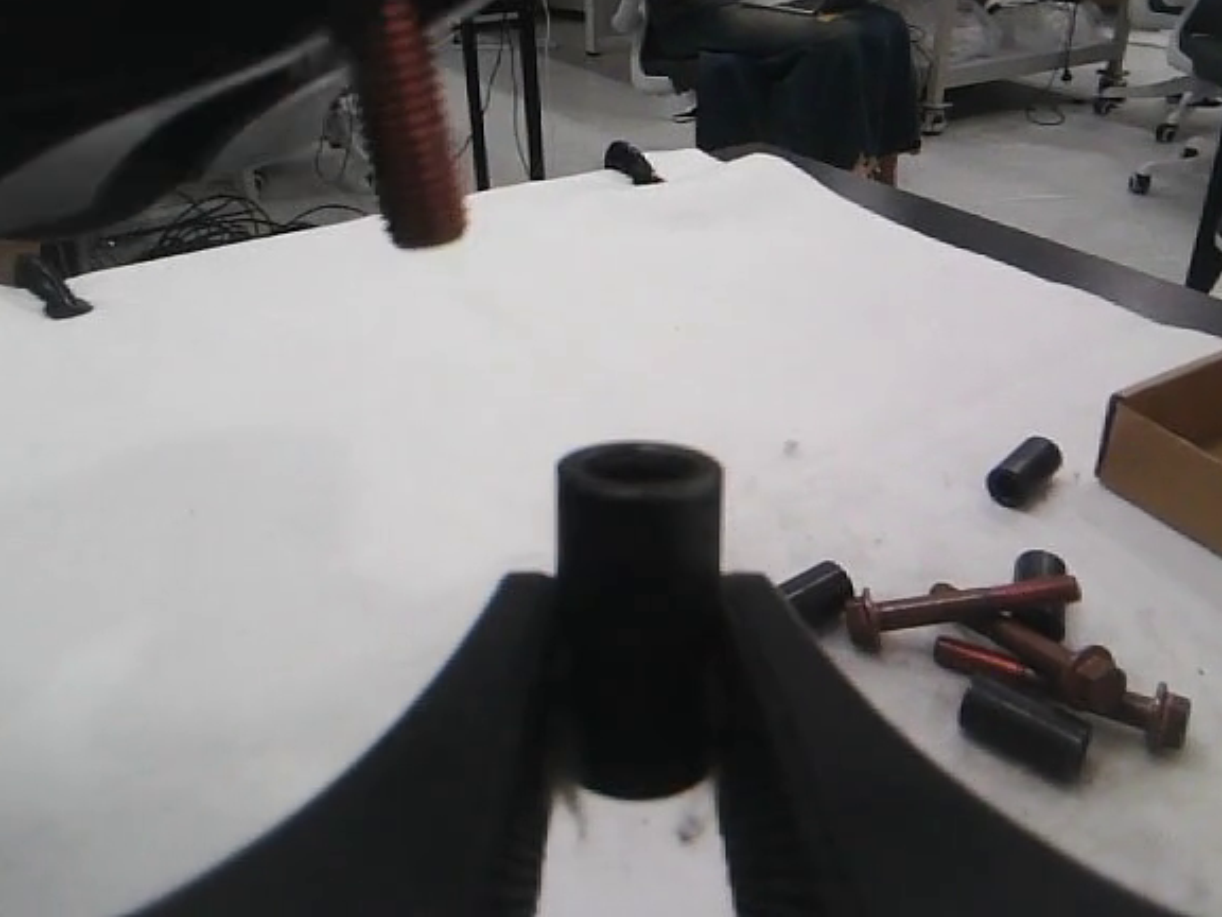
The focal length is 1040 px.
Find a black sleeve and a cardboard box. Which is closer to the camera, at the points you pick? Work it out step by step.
Black sleeve: pixel (635, 610), depth ≈ 10.4 cm
Cardboard box: pixel (1208, 495), depth ≈ 38.8 cm
Comparison: 10.4 < 38.8
Closer: black sleeve
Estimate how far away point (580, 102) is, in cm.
351.4
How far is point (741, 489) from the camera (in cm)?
43.1
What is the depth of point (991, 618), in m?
0.341
